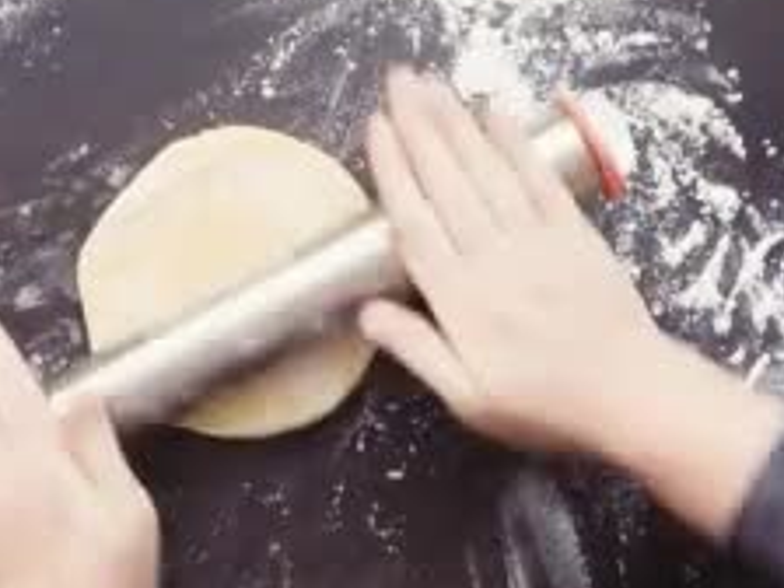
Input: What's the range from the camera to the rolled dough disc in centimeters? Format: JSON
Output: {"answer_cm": 114.6}
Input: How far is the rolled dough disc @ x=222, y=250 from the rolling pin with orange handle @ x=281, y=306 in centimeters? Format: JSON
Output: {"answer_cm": 5.4}
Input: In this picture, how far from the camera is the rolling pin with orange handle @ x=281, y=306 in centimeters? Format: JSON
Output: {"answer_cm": 110.7}
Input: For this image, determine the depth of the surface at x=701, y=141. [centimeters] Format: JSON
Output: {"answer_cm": 118.4}
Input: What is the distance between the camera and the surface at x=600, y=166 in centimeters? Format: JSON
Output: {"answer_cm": 112.3}
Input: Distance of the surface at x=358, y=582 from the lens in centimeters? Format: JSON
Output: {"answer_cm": 115.8}
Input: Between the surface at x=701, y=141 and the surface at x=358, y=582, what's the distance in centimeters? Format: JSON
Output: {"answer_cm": 26.1}
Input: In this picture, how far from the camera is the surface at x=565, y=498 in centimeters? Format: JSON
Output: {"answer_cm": 116.8}
